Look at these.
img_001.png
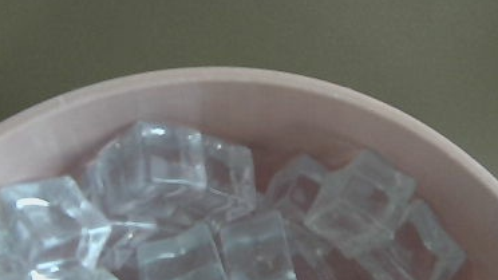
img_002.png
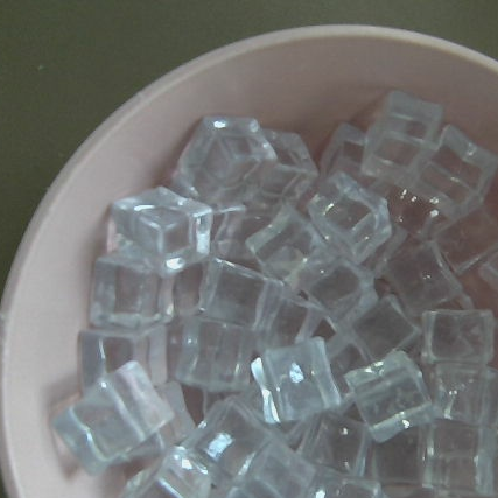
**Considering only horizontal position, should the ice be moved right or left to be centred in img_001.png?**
left

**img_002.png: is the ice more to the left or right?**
right

